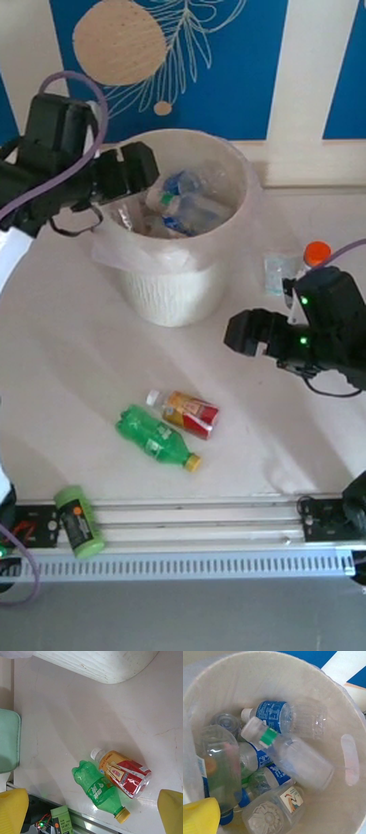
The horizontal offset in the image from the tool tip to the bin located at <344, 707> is 8.5 centimetres to the right.
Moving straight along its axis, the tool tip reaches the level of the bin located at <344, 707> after 21.6 centimetres.
